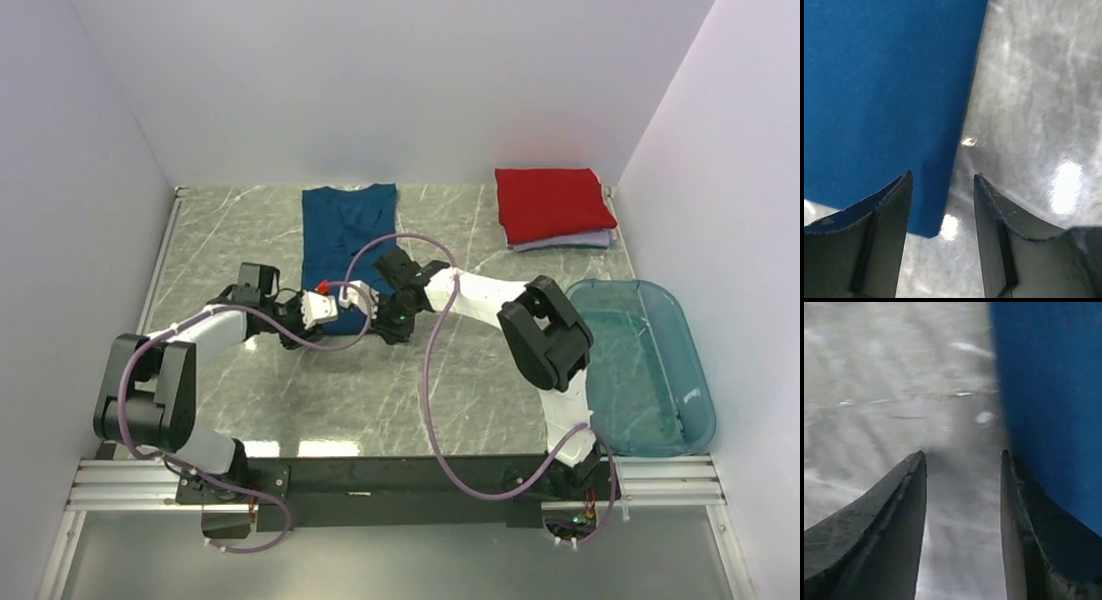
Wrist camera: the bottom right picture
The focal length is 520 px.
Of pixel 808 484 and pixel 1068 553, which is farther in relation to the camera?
pixel 808 484

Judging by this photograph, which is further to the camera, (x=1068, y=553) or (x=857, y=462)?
(x=857, y=462)

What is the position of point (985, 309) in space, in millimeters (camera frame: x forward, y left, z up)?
(133, -8, 37)

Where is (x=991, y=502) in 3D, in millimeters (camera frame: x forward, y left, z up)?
(159, -12, -16)

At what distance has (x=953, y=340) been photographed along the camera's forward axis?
137mm

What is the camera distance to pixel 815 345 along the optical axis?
0.461ft

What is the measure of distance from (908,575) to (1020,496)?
0.105ft

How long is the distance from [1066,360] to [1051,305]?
15 mm

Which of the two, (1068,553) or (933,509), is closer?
(1068,553)

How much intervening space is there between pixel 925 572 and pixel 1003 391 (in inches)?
2.65

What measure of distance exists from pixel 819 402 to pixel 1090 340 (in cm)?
7.7

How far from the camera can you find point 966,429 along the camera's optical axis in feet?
0.49

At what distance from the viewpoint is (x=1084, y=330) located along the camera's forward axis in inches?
5.12

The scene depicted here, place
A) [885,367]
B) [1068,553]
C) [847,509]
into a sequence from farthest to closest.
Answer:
[885,367], [847,509], [1068,553]

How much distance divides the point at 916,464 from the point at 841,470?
0.106ft

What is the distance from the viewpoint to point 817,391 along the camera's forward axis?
14.6cm

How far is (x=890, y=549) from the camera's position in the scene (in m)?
0.10

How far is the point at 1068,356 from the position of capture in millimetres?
134

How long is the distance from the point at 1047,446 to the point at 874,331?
57 millimetres

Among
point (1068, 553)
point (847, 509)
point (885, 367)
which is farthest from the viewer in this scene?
point (885, 367)

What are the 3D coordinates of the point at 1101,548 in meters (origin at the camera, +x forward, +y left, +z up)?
(0.082, -0.023, -0.015)

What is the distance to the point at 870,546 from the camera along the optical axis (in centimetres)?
8.6

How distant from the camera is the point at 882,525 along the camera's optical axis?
0.10m
